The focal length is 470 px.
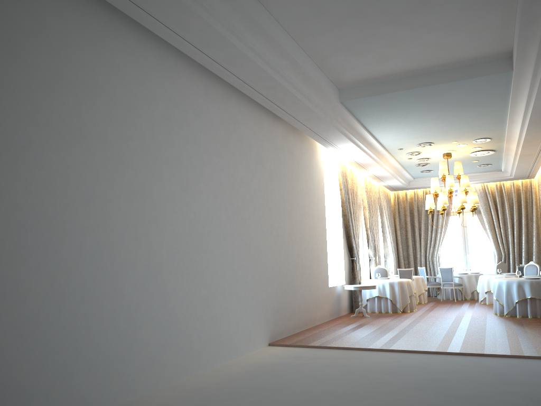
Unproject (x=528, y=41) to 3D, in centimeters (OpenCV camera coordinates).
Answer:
(354, -222, 643)

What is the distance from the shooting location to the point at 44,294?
4104mm

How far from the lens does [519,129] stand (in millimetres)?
10413

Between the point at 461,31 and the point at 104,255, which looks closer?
the point at 104,255

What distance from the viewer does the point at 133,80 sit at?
5.40m

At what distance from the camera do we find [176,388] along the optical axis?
17.6ft

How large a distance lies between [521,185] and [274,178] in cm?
1177

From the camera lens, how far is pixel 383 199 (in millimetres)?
16888

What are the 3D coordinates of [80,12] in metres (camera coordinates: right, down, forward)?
(-1.93, -1.92, 4.75)

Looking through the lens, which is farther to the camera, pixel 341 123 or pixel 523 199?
pixel 523 199

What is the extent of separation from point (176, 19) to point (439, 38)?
3942mm

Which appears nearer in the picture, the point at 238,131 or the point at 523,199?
the point at 238,131

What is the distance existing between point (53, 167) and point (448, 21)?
5.35 m

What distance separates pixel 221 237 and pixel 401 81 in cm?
430

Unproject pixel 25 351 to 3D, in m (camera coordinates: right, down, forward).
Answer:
(-2.03, 1.23, 3.89)

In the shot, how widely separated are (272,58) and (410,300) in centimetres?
836

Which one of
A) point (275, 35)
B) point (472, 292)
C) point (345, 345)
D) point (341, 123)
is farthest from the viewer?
point (472, 292)

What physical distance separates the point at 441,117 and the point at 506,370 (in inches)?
227

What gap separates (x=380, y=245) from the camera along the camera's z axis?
17.3 meters

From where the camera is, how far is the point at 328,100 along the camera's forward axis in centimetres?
851

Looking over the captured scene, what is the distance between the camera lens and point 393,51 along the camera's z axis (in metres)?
7.26

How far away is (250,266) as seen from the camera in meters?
7.63

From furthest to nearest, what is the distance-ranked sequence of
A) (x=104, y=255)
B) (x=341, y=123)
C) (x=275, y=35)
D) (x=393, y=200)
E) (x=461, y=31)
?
1. (x=393, y=200)
2. (x=341, y=123)
3. (x=461, y=31)
4. (x=275, y=35)
5. (x=104, y=255)
